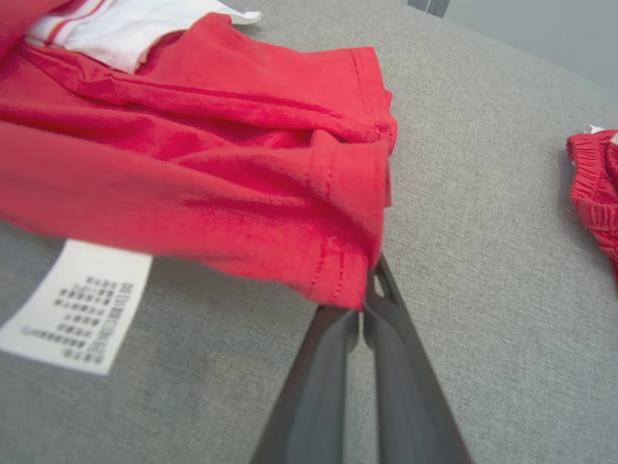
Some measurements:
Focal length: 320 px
Of the point at (214, 91) and the point at (427, 64), the camera is closer to the point at (214, 91).
Seen from the camera, the point at (30, 63) lies at a depth of 204 millimetres.
By my estimate, the point at (580, 166) is 195 millimetres from the camera.
The real-world distance between the point at (30, 63) and the point at (590, 384) is approximately 380 millimetres.
By my estimate, the point at (590, 384) is 155 millimetres from the camera.
Along the camera's viewing axis, the point at (608, 298) is 176 millimetres out.
